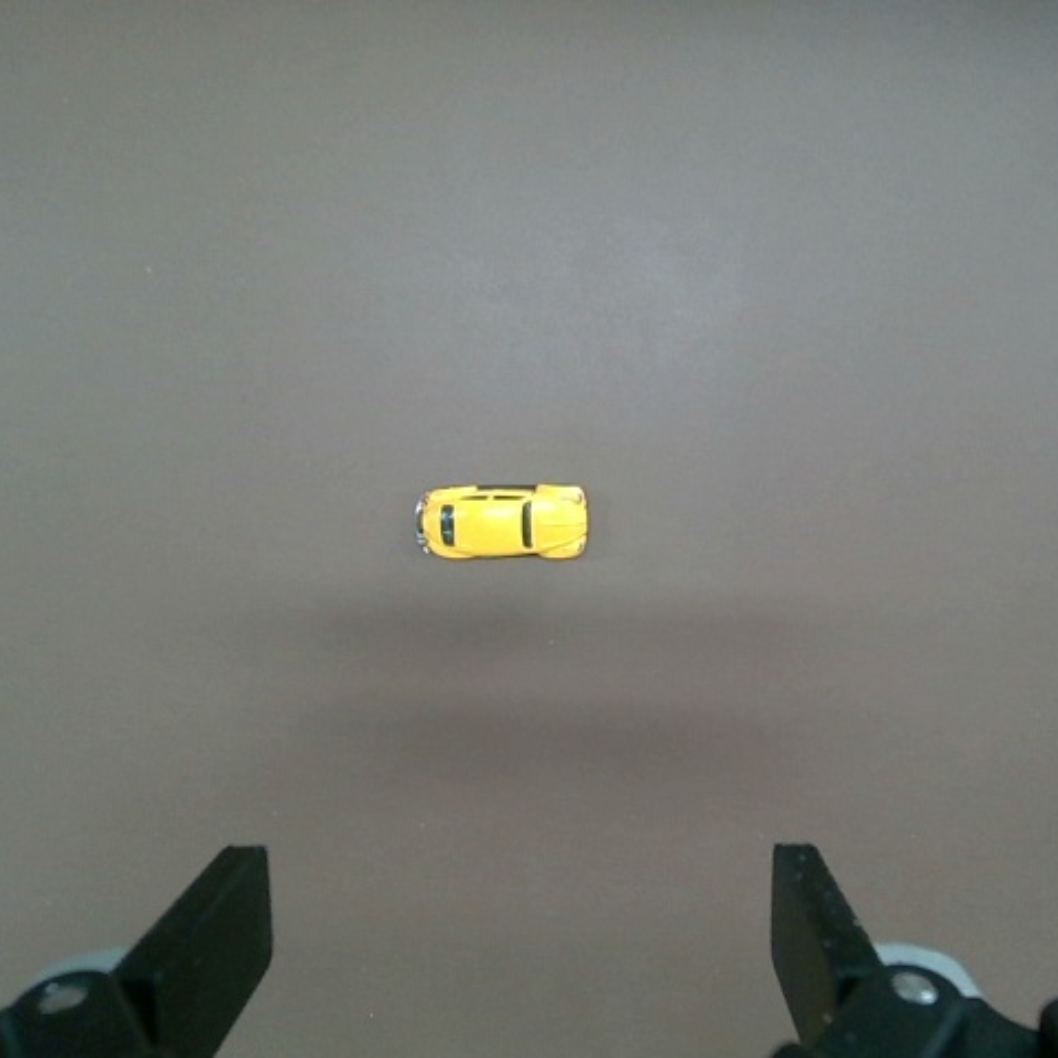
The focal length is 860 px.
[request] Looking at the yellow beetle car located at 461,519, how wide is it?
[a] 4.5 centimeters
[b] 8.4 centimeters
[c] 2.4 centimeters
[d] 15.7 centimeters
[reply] a
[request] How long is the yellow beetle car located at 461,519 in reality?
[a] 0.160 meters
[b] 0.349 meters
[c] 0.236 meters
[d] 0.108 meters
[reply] d
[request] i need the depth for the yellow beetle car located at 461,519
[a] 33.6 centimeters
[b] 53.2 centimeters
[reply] b
